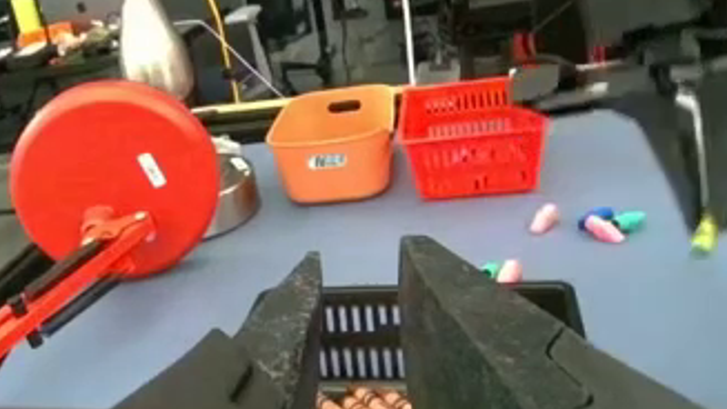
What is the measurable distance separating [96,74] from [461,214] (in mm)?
1618

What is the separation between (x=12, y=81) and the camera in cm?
193.2

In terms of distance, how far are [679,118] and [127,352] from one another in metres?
0.341

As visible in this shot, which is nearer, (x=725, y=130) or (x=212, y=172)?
(x=725, y=130)

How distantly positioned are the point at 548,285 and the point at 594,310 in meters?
0.085

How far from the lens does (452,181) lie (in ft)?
1.887

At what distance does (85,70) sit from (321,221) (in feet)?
5.087

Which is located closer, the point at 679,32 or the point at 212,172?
the point at 679,32

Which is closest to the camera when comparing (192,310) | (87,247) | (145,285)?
(87,247)

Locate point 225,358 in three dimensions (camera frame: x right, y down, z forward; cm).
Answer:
(-1.3, 1.5, 6.9)

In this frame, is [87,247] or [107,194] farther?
[107,194]

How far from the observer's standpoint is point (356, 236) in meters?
0.548

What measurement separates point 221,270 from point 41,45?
5.858 ft

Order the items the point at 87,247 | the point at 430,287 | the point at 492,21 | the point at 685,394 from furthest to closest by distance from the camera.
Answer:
the point at 492,21
the point at 87,247
the point at 685,394
the point at 430,287

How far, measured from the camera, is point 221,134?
32.15 inches

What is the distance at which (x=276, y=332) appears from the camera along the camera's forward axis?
0.075 metres

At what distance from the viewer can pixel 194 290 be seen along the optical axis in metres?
0.504

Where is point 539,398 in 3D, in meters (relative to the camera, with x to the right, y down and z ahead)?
(0.014, 0.016, 0.064)

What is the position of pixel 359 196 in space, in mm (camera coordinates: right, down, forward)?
(-6, -7, 602)

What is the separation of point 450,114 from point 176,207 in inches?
11.28

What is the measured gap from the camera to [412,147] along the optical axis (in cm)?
56.1

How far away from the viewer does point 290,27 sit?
129.73 inches

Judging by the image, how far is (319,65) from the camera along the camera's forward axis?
330.2 cm
